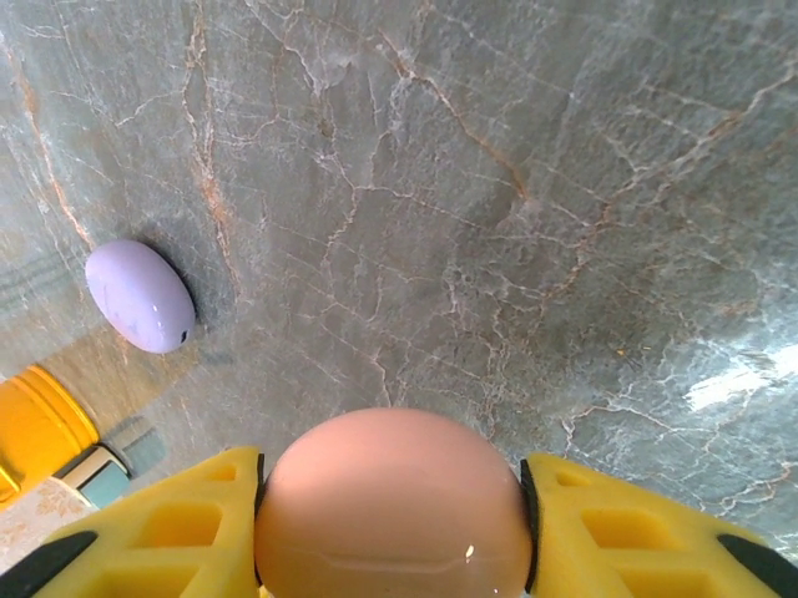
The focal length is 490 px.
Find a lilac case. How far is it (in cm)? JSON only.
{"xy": [140, 297], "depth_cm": 17.8}
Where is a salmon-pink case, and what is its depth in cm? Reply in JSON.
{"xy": [393, 536], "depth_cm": 7.4}
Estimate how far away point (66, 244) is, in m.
0.242
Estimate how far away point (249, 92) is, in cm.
12.2
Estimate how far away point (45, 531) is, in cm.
56.4
